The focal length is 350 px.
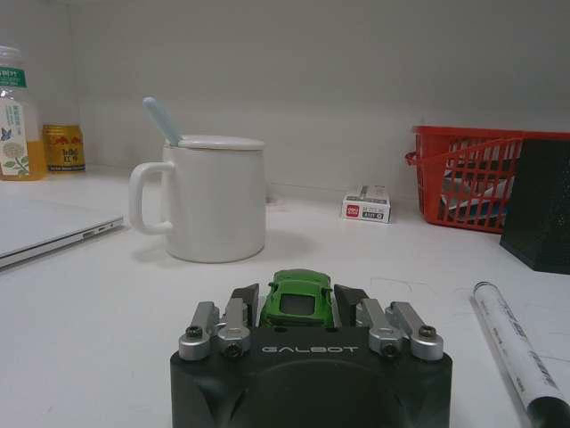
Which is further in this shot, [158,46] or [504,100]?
[158,46]

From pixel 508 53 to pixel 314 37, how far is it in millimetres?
282

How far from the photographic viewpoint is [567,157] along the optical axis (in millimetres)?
273

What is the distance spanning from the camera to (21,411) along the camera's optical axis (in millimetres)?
134

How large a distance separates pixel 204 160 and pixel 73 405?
168 mm

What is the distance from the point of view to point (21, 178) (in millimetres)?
562

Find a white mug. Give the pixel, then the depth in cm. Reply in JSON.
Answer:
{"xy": [208, 198], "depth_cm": 26.2}

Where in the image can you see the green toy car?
(299, 297)

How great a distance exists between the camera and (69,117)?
2.439ft

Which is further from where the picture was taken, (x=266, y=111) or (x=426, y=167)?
(x=266, y=111)

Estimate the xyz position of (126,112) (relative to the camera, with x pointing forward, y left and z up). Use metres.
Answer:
(0.717, 0.319, 0.215)

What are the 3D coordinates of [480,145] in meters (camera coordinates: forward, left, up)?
(0.368, -0.212, 0.075)

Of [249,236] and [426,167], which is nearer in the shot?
[249,236]

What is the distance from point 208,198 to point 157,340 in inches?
4.48

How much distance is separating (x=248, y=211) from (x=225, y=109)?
41.4 centimetres

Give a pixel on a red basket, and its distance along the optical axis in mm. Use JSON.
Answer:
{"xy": [485, 187], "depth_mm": 390}

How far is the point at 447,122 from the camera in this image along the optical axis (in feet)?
1.731

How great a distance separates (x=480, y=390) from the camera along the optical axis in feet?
0.505

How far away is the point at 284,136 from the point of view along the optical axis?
2.019ft

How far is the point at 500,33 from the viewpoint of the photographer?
0.481 m
